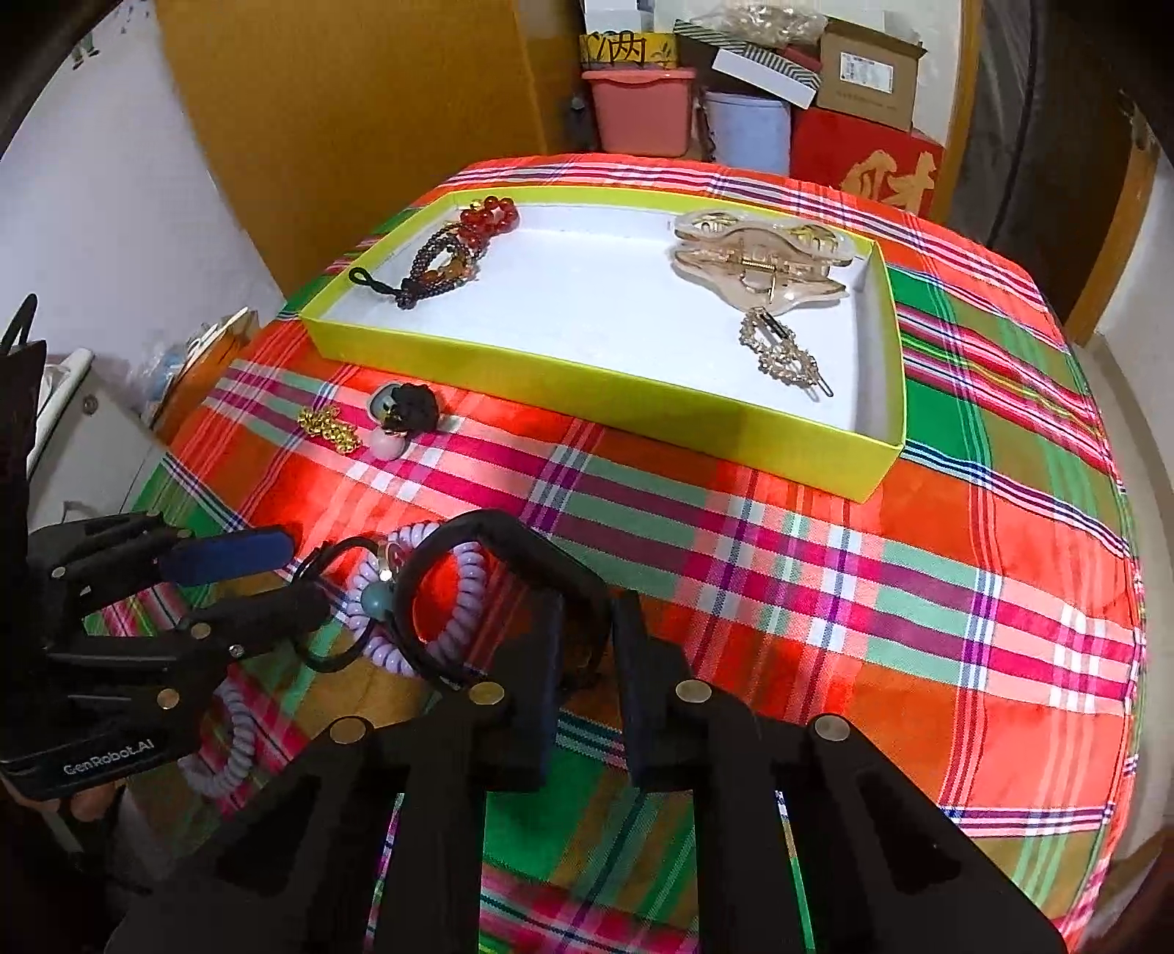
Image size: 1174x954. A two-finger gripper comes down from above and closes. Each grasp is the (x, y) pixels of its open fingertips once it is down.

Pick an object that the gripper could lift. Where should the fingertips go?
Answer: [[395, 414], [469, 338]]

